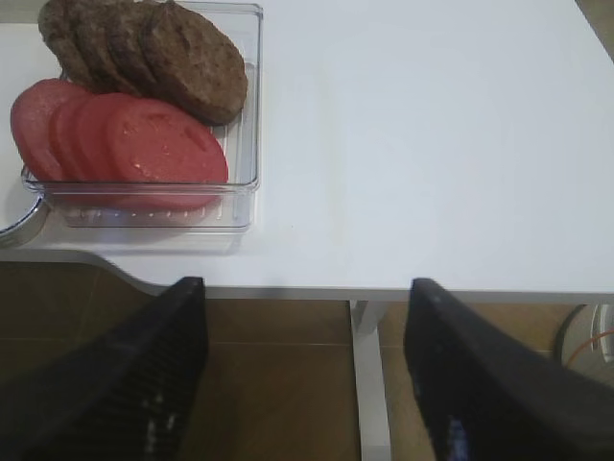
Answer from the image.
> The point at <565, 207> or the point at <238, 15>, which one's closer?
the point at <565, 207>
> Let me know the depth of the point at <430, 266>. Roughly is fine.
0.31 metres
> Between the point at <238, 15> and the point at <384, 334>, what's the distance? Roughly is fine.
0.81 metres
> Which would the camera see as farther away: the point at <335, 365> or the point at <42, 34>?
the point at <335, 365>
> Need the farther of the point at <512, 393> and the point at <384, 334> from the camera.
the point at <384, 334>
